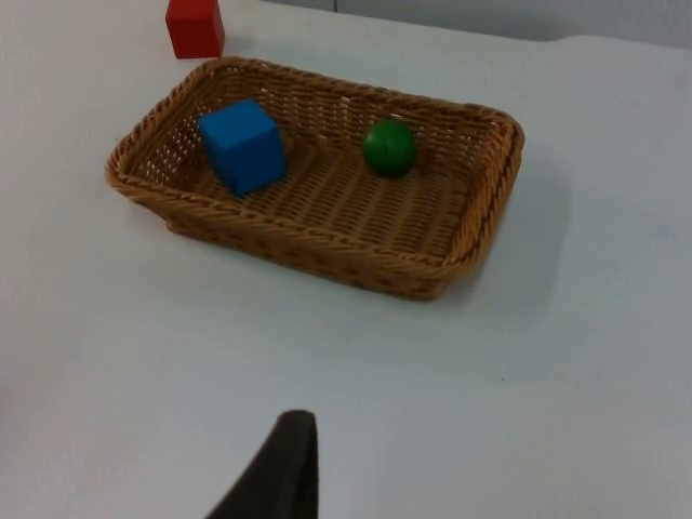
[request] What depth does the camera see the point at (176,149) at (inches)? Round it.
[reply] Around 22 inches.
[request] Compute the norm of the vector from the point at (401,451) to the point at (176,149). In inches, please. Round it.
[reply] Around 12 inches, point to point.
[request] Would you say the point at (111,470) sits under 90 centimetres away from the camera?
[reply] yes
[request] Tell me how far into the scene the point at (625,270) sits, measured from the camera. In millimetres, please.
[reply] I'd say 496 millimetres.
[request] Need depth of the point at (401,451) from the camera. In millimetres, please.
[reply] Depth: 409 millimetres.
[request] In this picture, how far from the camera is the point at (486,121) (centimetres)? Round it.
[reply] That's 53 centimetres.
